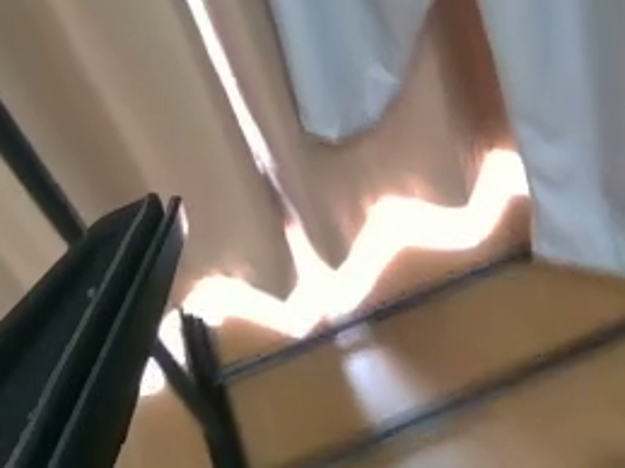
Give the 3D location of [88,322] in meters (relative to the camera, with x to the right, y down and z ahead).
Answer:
(-0.033, 0.013, 0.121)

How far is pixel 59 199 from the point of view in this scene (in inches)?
24.70

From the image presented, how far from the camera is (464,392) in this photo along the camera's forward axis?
887 mm

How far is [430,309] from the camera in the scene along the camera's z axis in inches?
38.02

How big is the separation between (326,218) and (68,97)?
0.316 metres

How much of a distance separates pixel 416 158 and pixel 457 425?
0.324m

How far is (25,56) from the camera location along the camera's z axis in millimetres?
762

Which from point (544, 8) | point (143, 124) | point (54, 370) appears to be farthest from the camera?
point (143, 124)

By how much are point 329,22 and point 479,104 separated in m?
0.237

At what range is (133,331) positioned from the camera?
132mm

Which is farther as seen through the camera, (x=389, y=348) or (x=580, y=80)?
(x=389, y=348)

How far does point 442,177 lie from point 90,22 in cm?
44.5

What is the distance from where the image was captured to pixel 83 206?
0.884m

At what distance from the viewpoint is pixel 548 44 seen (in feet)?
1.902

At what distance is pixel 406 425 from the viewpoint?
881mm

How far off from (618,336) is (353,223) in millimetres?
352

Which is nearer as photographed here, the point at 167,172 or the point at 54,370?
the point at 54,370

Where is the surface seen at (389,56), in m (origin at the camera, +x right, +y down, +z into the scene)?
(0.080, -0.180, 0.798)

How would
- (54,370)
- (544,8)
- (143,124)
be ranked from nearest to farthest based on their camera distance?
(54,370) < (544,8) < (143,124)

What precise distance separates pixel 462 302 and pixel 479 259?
0.067 metres

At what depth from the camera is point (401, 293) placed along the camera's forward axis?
0.986 meters

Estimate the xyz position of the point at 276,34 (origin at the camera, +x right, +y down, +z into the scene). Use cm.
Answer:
(-3.1, -19.0, 76.2)

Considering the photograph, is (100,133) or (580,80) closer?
(580,80)
